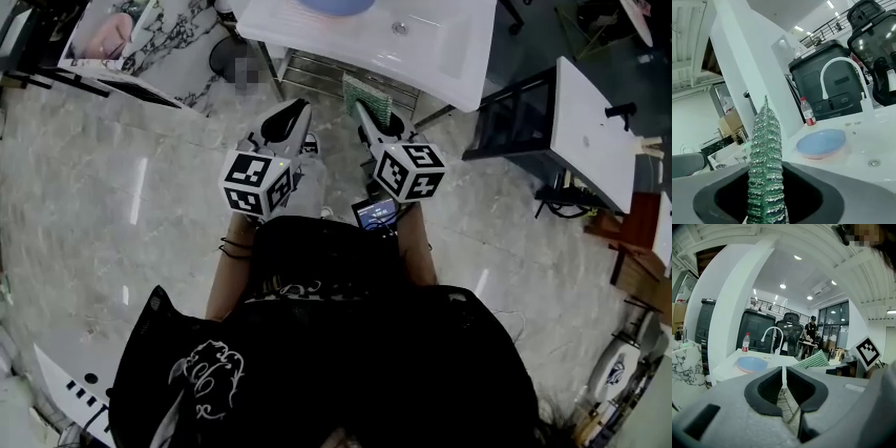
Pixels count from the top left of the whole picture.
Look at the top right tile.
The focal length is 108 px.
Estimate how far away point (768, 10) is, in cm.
388.1
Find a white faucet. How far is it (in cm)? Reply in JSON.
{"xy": [867, 107], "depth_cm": 42.4}
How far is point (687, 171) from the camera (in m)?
0.106
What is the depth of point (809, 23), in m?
4.935
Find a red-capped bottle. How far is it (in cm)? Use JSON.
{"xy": [808, 112], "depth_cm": 66.6}
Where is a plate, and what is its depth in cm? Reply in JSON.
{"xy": [820, 142], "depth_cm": 52.7}
